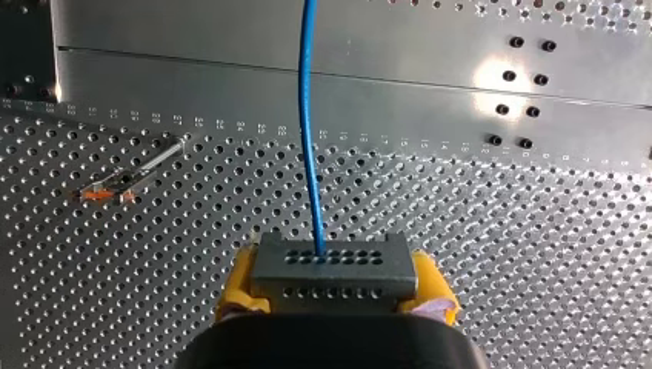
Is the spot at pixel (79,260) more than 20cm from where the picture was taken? yes
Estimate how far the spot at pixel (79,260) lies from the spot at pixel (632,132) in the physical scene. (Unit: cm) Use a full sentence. Going straight from the spot at pixel (632,132) to the spot at pixel (79,260) covers 57cm.
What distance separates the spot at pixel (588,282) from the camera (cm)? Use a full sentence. The spot at pixel (588,282) lies at roughly 50cm from the camera.
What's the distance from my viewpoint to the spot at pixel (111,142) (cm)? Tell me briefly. The spot at pixel (111,142) is at a depth of 45cm.
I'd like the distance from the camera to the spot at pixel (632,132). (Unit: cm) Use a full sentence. The spot at pixel (632,132) appears at a camera distance of 45cm.
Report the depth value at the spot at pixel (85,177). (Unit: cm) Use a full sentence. The camera is separated from the spot at pixel (85,177) by 46cm.
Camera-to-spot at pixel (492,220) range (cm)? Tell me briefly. The camera depth at the spot at pixel (492,220) is 48cm.
